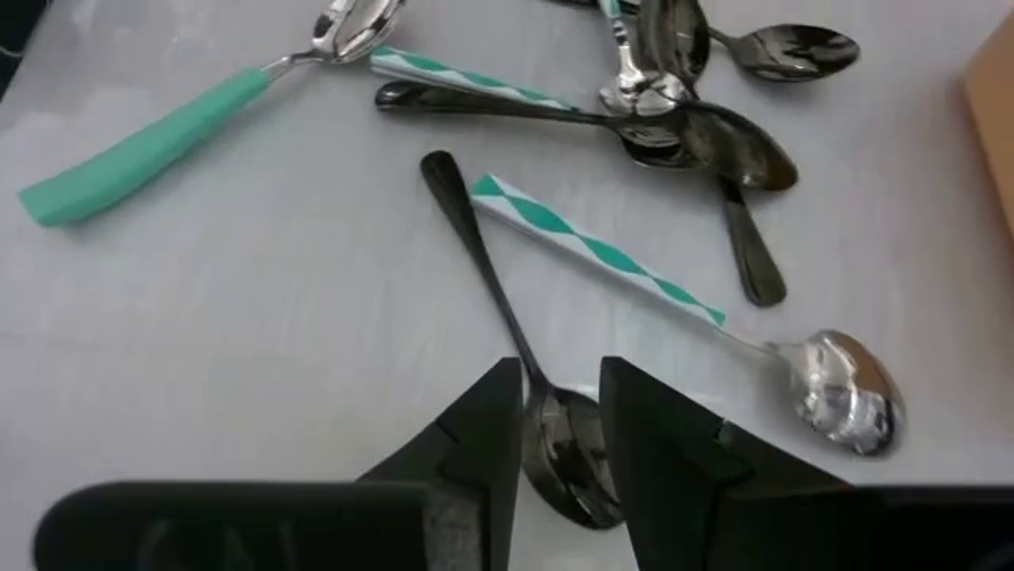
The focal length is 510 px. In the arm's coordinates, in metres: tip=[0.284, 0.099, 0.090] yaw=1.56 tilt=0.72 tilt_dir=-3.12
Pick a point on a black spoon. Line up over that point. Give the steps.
Black spoon: at (564, 465)
Spot straight below the gripper: (544, 419)
Error right in the picture ≈ 0.006 m
Error up in the picture ≈ -0.016 m
Picture right, in the arm's axes = (cos(yaw), sin(yaw)) = (cos(1.56), sin(1.56)) = (0.011, 1.000)
Picture up, in the arm's axes = (-sin(yaw), cos(yaw)) = (-1.000, 0.011)
Move = error right × picture right + error up × picture up = 0.006 × (0.011, 1.000) + (-0.016) × (-1.000, 0.011) = (0.016, 0.006) m
New position = tip + move = (0.284, 0.099) + (0.016, 0.006) = (0.300, 0.105) m
Length of the move = √(0.016² + 0.006²) = 0.017 m
Lined up to begin with (within 0.02 m)? 0.017 < 0.02, so yes
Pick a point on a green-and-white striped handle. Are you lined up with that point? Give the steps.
Green-and-white striped handle: at (400, 64)
Spot straight below the gripper: (544, 419)
Error right in the picture ≈ -0.066 m
Error up in the picture ≈ 0.161 m
Picture right, in the arm's axes = (cos(yaw), sin(yaw)) = (cos(1.56), sin(1.56)) = (0.011, 1.000)
Picture up, in the arm's axes = (-sin(yaw), cos(yaw)) = (-1.000, 0.011)
Move = error right × picture right + error up × picture up = -0.066 × (0.011, 1.000) + 0.161 × (-1.000, 0.011) = (-0.162, -0.064) m
New position = tip + move = (0.284, 0.099) + (-0.162, -0.064) = (0.122, 0.035) m
Length of the move = √((-0.162)² + (-0.064)²) = 0.174 m
Lined up (within 0.02 m)? 0.174 ≥ 0.02, so no
